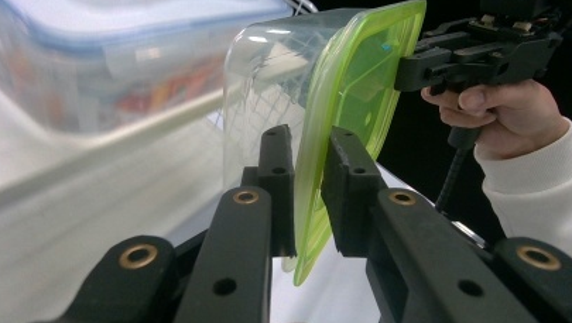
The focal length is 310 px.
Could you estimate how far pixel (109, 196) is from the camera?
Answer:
Approximately 349 mm.
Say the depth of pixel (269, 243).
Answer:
Approximately 63 mm.
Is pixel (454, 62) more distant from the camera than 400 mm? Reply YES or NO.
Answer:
NO.
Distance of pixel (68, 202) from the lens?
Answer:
Approximately 326 mm.
